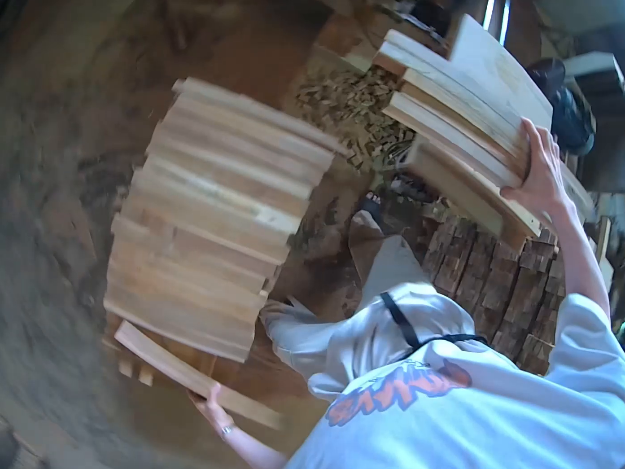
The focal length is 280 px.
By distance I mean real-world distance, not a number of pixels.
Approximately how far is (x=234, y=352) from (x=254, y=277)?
0.236 metres

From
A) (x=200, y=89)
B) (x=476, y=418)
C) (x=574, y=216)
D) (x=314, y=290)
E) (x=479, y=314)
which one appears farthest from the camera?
(x=314, y=290)

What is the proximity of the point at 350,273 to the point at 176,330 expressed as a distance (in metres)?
0.896

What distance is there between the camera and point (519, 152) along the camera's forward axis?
33.1cm

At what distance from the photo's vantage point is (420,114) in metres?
0.331

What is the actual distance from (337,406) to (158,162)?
69.1 centimetres

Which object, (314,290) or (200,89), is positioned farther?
(314,290)

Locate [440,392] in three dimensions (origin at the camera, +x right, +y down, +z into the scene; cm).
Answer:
(12.8, 16.2, 22.5)

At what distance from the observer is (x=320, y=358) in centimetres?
57.6

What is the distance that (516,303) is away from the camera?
0.702 m

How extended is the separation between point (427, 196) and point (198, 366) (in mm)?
966

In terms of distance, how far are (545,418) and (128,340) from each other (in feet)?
2.125

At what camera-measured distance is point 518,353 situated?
635 mm

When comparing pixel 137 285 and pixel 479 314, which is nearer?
pixel 137 285

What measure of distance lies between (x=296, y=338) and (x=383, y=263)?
0.328m

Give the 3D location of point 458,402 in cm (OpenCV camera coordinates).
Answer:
(13.4, 15.7, 19.5)

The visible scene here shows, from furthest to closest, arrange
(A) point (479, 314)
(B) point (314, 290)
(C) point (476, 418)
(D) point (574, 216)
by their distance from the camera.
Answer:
(B) point (314, 290) → (A) point (479, 314) → (D) point (574, 216) → (C) point (476, 418)

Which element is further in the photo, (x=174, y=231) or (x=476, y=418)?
(x=174, y=231)

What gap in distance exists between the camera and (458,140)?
13.20 inches

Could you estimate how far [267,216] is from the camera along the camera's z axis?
71.3 cm

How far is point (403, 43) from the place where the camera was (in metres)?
0.305

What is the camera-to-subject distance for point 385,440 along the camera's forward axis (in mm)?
191

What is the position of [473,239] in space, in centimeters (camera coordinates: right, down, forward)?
(66.4, 1.9, 100.2)
